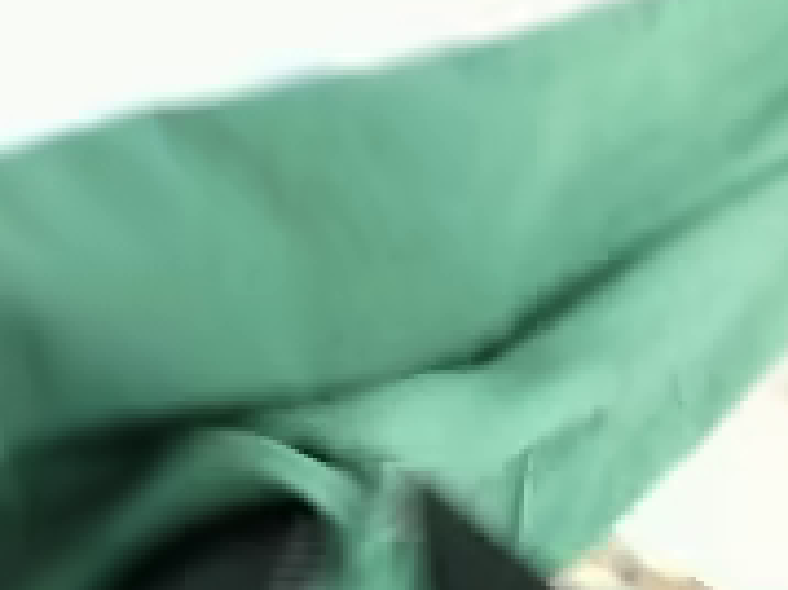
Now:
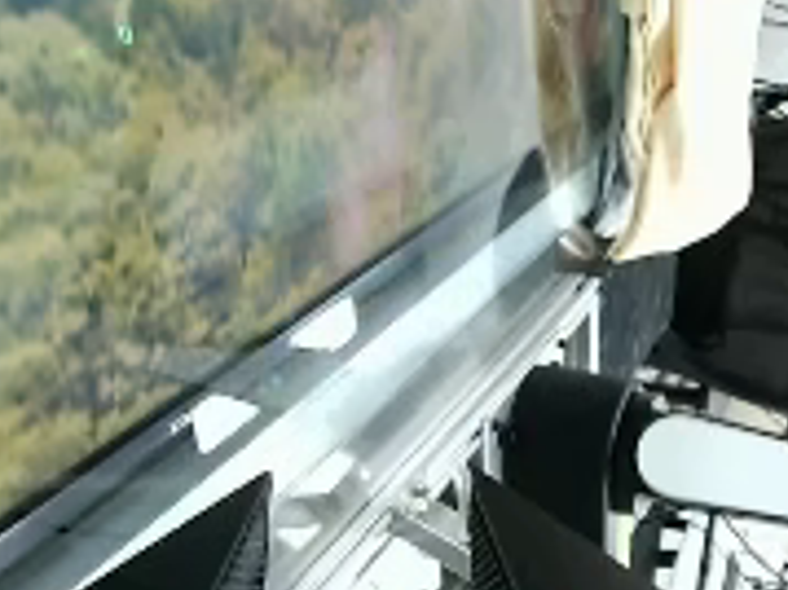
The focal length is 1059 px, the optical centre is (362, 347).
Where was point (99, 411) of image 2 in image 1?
out of view
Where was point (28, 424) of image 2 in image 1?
out of view
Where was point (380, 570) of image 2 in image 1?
out of view
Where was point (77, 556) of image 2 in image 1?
out of view
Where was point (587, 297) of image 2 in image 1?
out of view
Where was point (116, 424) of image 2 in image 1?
out of view
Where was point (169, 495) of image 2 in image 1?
out of view
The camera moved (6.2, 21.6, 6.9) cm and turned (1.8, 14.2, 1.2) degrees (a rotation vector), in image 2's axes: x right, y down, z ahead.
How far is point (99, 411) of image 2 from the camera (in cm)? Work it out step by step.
In image 1: out of view, so can't triangulate
Depth by eye ≈ 38.2 cm
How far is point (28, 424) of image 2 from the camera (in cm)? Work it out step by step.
In image 1: out of view, so can't triangulate
Depth by eye ≈ 35.2 cm
